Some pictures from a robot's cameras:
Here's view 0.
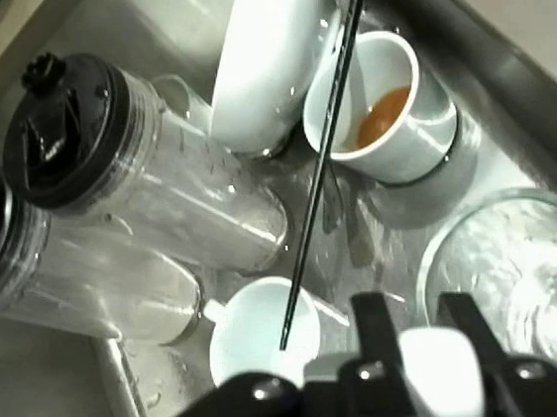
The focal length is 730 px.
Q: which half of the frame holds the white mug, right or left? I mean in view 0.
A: right
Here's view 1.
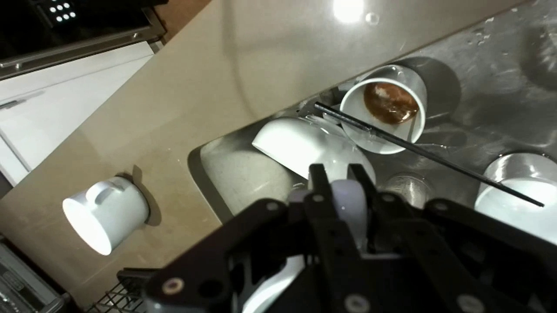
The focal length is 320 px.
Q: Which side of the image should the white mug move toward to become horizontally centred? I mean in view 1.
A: right
